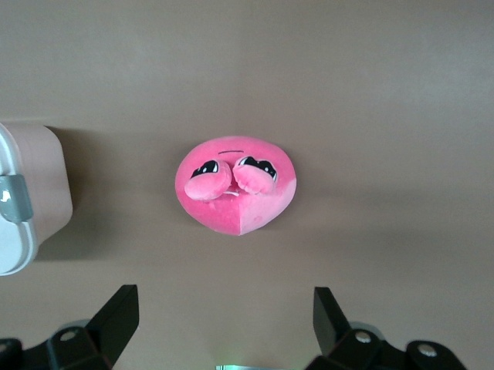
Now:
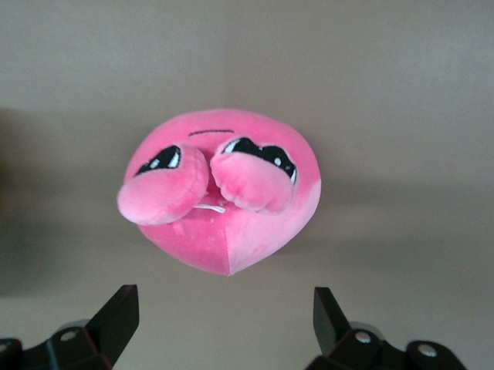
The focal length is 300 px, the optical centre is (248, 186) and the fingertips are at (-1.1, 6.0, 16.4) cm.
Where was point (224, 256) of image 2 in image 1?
[237, 221]
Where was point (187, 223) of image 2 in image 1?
[217, 202]
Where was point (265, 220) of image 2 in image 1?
[260, 201]
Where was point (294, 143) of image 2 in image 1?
[278, 157]
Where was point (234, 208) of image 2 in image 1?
[244, 193]
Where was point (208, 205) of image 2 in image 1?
[230, 192]
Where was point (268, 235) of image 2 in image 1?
[262, 210]
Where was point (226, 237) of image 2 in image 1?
[239, 210]
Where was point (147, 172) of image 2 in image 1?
[202, 174]
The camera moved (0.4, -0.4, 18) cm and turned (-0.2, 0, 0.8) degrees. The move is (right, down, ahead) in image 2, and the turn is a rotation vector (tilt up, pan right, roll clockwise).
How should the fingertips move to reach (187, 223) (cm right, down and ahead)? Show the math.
Same point in image 1: (217, 202)
Lens distortion: small
With the camera's turn undone = (217, 202) rotated by (0.2, 0, -0.8) degrees = (217, 201)
Parallax in x = 217 − 187 = 30 px
Pixels from centre = 217 − 248 = -31 px
Depth = (focal length × move right − pixels from centre × move ahead) / parallax = (300 × 0.4 − (-31) × 18) / 30 = (120 − (-558)) / 30 = 678 / 30 = 22.6 cm
Right of the camera = (x − centre x) × depth / focal length = (187 − 248) × 22.6 / 300 = -4.6 cm
Down from the camera = (y − centre y) × depth / focal length = (223 − 186) × 22.6 / 300 = 2.8 cm
Offset = (right, down, depth) − fingertips = (-4.6, 2.8, 22.6) − (-1.1, 6.0, 16.4) = (-3.5, -3.2, 6.2) cm
Would closing now pinch that exact spot? no
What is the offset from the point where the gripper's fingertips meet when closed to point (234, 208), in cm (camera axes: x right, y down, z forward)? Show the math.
Same point in image 1: (244, 193)
Lens distortion: small, but the parallax is too slight for a reliable depth
Depth by eye ≈ 20.7 cm
Right of the camera = (x − centre x) × depth / focal length = (234 − 248) × 20.7 / 300 = -1.0 cm
Down from the camera = (y − centre y) × depth / focal length = (208 − 186) × 20.7 / 300 = 1.5 cm
Offset = (right, down, depth) − fingertips = (-1.0, 1.5, 20.7) − (-1.1, 6.0, 16.4) = (0.1, -4.5, 4.3) cm
Would closing now pinch that exact spot? no
